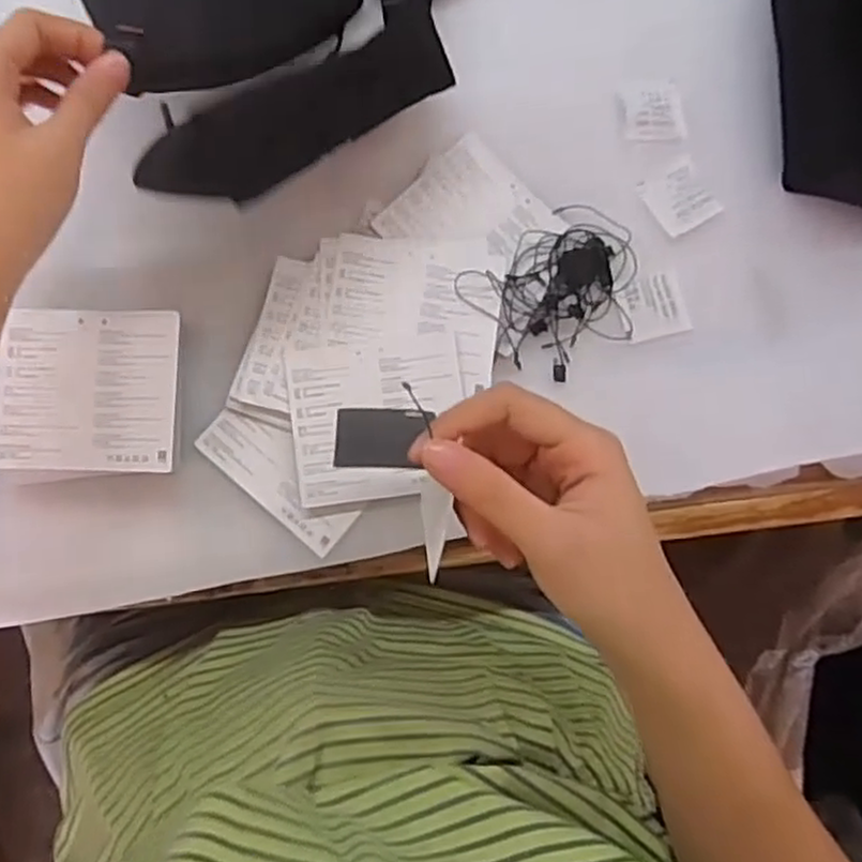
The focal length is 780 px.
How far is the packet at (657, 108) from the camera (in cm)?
49.0
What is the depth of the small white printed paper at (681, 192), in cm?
48.1
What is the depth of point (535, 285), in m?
0.457
